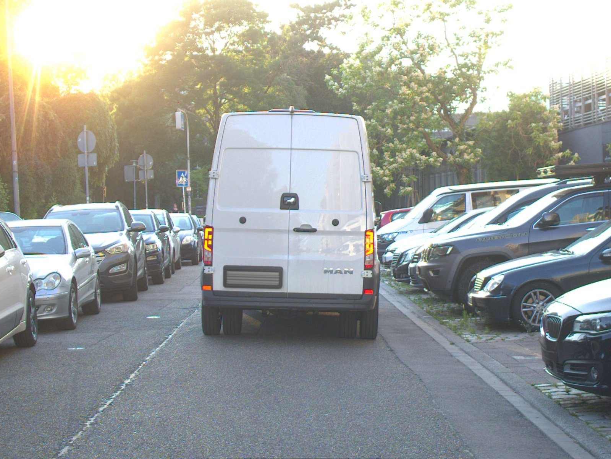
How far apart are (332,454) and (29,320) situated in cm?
646

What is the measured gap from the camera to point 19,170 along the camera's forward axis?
1672 inches

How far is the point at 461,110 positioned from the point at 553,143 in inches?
189

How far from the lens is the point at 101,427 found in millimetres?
9069

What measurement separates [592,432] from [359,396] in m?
2.14

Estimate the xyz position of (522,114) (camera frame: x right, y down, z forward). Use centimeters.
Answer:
(1211, -634, 7313)

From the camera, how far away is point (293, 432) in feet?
29.2

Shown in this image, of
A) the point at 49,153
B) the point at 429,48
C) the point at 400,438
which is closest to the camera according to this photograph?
the point at 400,438

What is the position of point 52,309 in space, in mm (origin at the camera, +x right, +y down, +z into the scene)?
(-3102, 976, 16049)

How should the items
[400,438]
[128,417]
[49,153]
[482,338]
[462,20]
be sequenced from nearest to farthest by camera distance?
[400,438], [128,417], [482,338], [49,153], [462,20]

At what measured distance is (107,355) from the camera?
44.7ft

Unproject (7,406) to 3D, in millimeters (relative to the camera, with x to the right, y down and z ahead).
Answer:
(-2294, 1351, 10048)

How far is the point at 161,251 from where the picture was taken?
2647 centimetres

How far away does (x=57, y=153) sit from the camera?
43.5 m

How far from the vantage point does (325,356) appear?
531 inches

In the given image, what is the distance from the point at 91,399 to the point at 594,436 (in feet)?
12.9

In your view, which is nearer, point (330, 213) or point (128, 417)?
point (128, 417)

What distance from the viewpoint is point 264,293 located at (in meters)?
14.0

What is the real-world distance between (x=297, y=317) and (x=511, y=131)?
196ft

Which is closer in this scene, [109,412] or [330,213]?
[109,412]

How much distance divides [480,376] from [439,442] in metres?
3.59

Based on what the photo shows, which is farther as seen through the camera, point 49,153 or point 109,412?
point 49,153

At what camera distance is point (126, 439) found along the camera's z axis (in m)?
8.50
